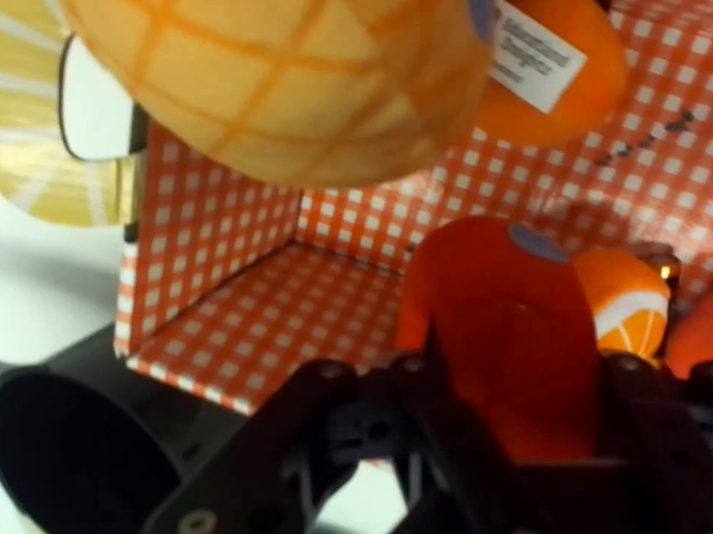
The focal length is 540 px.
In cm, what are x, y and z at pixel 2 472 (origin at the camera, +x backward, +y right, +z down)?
(-26.8, -16.7, 9.8)

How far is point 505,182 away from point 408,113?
4.92 inches

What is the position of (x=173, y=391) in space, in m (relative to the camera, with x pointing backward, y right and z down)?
(-0.242, -0.080, 0.055)

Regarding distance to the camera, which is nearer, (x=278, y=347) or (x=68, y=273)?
(x=278, y=347)

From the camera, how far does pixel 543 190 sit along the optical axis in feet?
0.733

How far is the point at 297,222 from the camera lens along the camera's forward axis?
10.29 inches

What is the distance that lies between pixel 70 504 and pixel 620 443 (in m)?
0.285

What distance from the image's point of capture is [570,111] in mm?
173

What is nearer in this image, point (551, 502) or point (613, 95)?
point (551, 502)

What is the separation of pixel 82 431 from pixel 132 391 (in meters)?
0.092

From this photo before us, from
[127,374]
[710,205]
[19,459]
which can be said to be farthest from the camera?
[19,459]

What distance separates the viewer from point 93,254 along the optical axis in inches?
11.98

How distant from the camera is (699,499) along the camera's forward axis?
0.074 m

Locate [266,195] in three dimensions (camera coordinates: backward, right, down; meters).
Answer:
(-0.228, -0.037, -0.030)

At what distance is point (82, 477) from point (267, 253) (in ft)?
0.535

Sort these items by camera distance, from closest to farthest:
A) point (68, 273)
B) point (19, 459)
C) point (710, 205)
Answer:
point (710, 205) < point (19, 459) < point (68, 273)

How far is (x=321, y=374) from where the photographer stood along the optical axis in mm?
122

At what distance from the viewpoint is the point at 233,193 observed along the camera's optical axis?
0.209 m

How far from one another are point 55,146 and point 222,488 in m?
0.119

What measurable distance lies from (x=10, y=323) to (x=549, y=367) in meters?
0.335

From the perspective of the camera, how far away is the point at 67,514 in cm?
28.7

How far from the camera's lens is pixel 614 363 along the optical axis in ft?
0.408

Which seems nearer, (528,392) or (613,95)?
(528,392)
